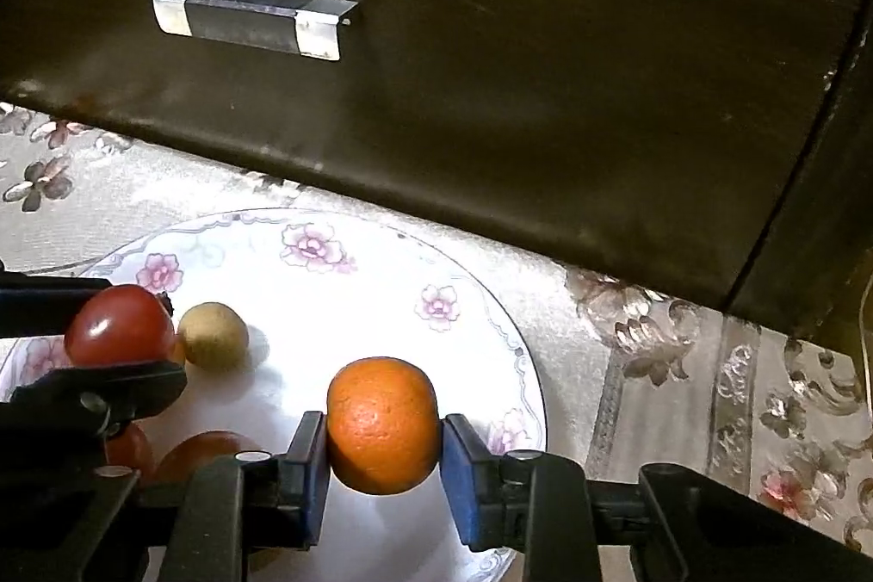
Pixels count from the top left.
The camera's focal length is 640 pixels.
Measured in 3D, the distance from the orange at pixel <384, 425> to the plate at pixel <380, 270> is 11.5 centimetres.
In reality, the orange is 2.4 centimetres wide.
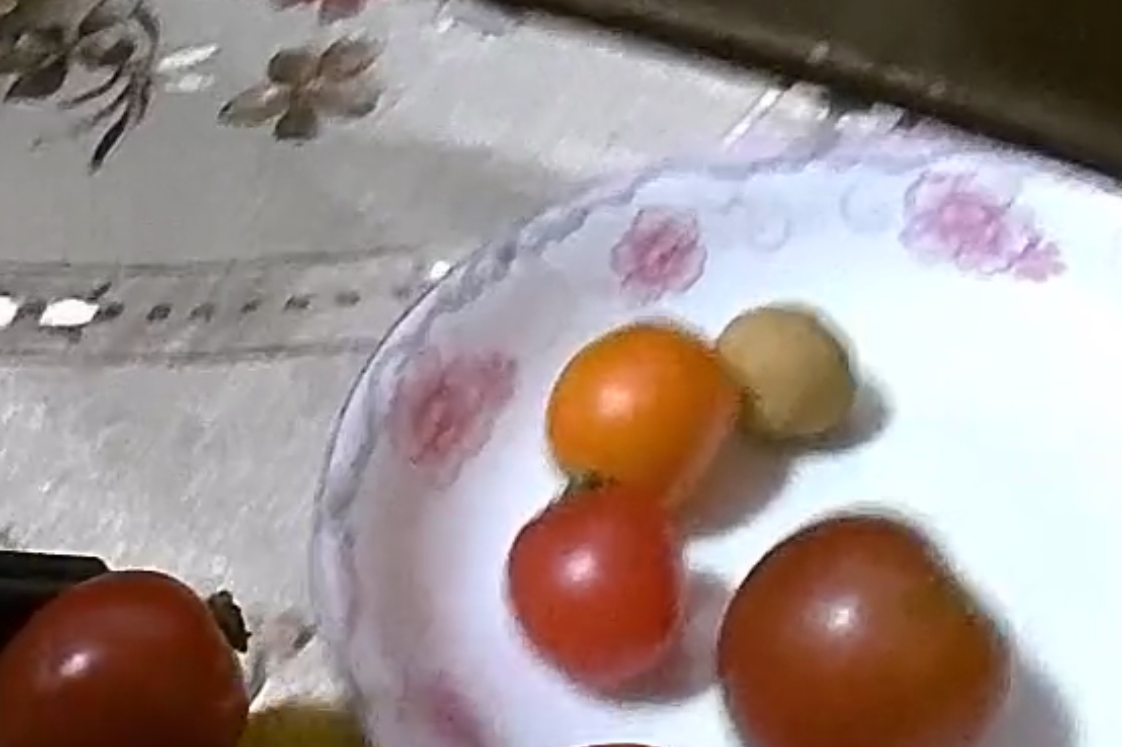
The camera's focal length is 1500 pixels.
Measured in 3D, the distance from the large dark-red tomato at pixel <859, 654> to the small red tomato at pixel <594, 588> is 4.5 centimetres.
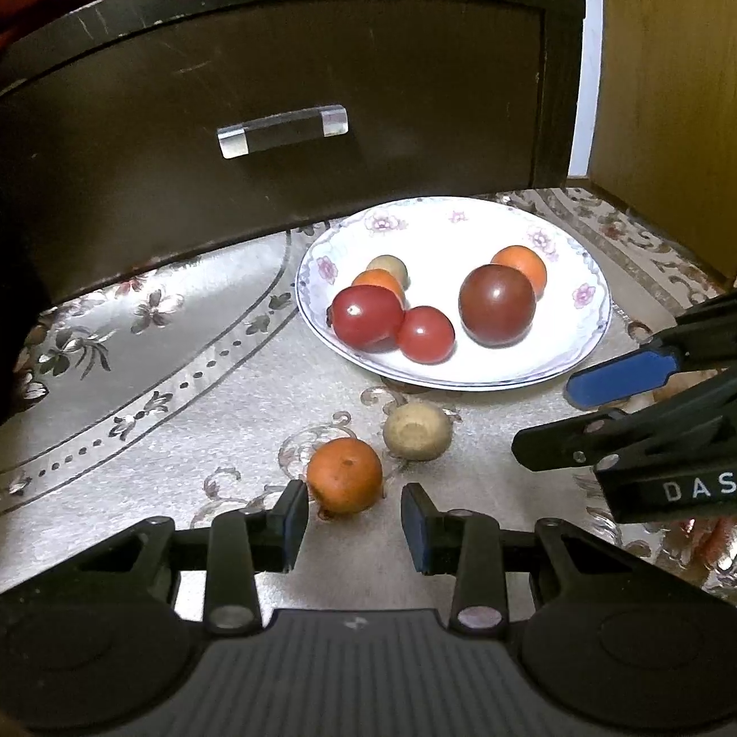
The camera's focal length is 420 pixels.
Measured in 3D, the distance from the dark red tomato at pixel <497, 305> to the tan fruit at pixel <419, 430> is 7.5 centimetres.
